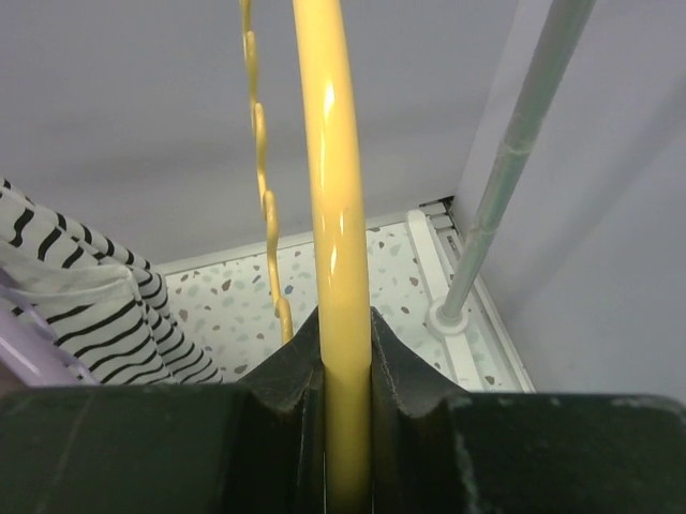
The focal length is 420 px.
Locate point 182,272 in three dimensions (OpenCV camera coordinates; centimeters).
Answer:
(-26.3, 1.4, 65.4)

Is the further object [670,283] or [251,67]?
[251,67]

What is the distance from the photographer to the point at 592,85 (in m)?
0.374

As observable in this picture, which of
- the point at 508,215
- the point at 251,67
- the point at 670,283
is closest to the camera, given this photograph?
the point at 670,283

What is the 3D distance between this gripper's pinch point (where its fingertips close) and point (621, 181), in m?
0.336

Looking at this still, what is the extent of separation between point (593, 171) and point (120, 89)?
47.5 cm

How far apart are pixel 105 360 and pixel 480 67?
50.9cm

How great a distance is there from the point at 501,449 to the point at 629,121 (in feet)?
1.325

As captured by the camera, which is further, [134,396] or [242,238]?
[242,238]

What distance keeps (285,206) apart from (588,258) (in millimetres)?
408

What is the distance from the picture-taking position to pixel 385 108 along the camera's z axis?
1.741 ft

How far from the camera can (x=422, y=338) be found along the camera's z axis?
1.978 feet

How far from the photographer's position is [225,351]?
23.23 inches

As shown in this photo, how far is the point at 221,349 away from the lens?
592 millimetres

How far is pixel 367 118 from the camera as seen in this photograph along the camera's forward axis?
0.536 meters

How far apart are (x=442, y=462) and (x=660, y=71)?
0.383 meters

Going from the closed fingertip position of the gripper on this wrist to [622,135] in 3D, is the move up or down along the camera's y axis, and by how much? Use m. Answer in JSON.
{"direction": "up", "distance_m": 0.127}

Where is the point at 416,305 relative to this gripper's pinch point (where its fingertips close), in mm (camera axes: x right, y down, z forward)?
(98, 45, 479)

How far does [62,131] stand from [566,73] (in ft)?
1.702

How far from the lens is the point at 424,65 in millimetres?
493

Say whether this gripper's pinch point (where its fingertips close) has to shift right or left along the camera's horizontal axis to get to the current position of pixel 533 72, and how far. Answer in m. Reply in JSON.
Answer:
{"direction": "right", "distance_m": 0.111}

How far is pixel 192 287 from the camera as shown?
642 mm

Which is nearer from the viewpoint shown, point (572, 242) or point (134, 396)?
point (134, 396)

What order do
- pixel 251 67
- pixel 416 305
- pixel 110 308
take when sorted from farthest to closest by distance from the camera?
pixel 416 305 > pixel 251 67 > pixel 110 308

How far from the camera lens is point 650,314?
370mm

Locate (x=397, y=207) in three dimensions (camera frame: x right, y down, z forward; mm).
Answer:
(76, -95, 710)

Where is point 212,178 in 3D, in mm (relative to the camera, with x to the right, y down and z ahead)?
(-183, -113, 555)
